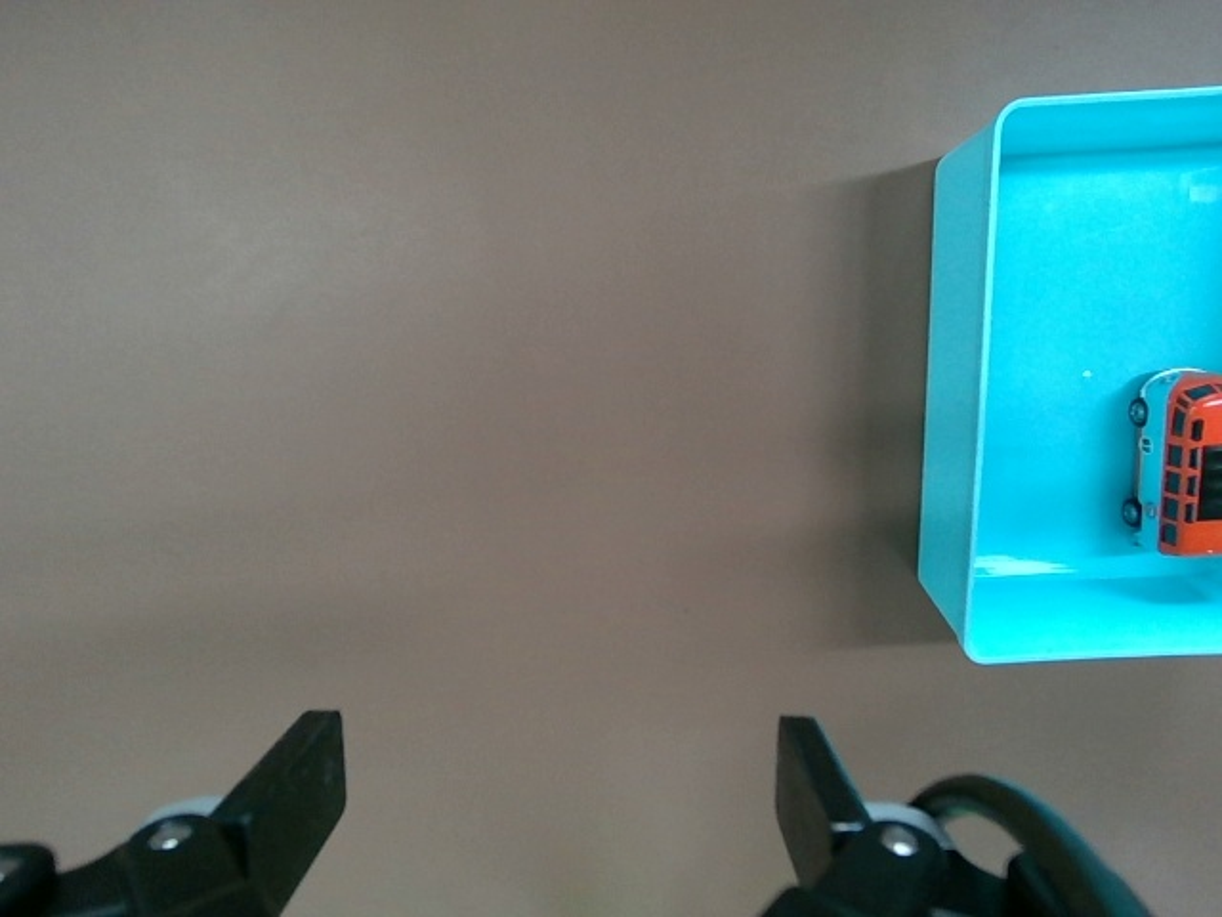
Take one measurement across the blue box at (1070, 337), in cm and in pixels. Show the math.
True size ≈ 32.2 cm
Edges: (1070, 96), (1070, 658)
Size in the image = 658 − 96 = 562 px
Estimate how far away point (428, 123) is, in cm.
48.0
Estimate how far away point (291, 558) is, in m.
0.546
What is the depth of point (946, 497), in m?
0.479
